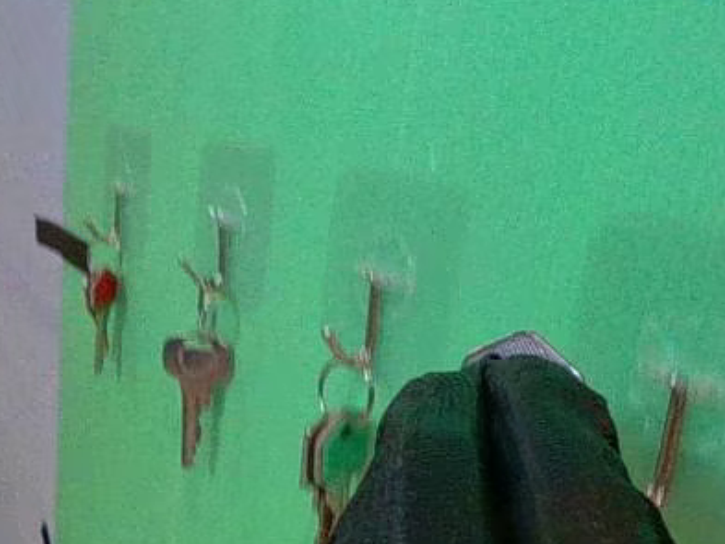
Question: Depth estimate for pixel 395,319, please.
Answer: 18.8 centimetres

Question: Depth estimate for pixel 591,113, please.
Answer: 14.1 centimetres

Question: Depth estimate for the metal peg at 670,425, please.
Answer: 12.6 centimetres

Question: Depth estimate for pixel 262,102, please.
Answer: 24.0 centimetres

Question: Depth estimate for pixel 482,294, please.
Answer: 16.4 centimetres

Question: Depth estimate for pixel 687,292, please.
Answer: 12.5 centimetres

